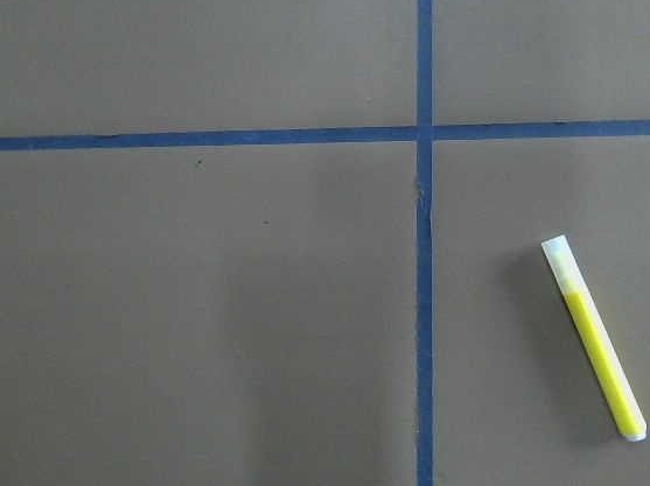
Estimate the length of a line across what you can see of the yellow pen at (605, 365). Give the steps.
Actual size ~ 13.4 cm
Endpoints: (551, 239), (638, 441)
Size in pixels = sqrt((638 - 551)**2 + (441 - 239)**2) = 220 px
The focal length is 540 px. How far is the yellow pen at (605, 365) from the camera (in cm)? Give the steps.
Depth = focal length * actual size / size in pixels = 540 * 13.4 / 220 = 32.9 cm
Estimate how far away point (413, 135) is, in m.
0.366
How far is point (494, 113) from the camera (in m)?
0.361
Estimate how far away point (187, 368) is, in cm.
37.1
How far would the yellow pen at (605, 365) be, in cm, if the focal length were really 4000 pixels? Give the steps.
Depth = focal length * actual size / size in pixels = 4000 * 13.4 / 220 = 243.6 cm
